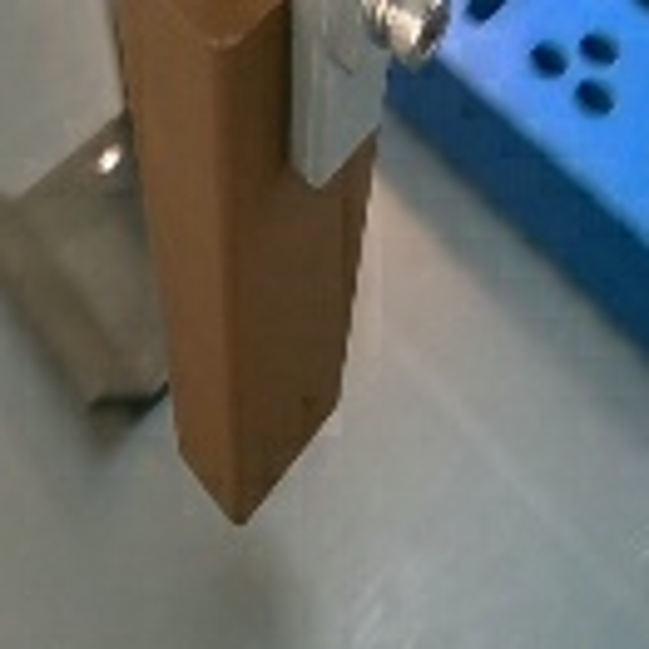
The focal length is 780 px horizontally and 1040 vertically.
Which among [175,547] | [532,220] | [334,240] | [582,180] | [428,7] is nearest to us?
[428,7]

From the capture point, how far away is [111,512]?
0.334m

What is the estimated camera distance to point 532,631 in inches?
12.79

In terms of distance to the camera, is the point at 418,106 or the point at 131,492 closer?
the point at 131,492

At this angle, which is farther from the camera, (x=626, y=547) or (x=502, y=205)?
(x=502, y=205)

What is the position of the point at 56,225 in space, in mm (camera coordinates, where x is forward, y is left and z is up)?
(385, 138, 38)

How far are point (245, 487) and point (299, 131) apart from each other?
99 mm

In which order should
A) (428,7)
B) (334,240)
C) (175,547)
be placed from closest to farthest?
(428,7) → (334,240) → (175,547)

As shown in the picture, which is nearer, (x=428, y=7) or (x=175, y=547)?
(x=428, y=7)

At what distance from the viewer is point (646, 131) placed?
37.0 cm

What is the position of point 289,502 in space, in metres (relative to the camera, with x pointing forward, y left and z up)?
(0.340, 0.016, -0.057)

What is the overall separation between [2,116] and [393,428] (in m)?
0.258

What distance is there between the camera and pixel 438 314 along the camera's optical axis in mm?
384

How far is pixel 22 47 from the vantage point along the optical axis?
447 millimetres

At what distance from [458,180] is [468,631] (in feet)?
0.583

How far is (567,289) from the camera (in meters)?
0.393

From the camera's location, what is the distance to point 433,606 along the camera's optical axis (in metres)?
0.326

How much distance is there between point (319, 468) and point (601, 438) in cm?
12.6

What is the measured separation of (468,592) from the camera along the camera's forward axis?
1.082 ft

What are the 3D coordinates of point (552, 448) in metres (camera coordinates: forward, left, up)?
(0.358, -0.100, -0.040)

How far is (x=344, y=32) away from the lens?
0.407 ft

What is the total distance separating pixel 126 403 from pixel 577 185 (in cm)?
21.9

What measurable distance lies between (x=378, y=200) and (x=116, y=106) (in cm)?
15.6
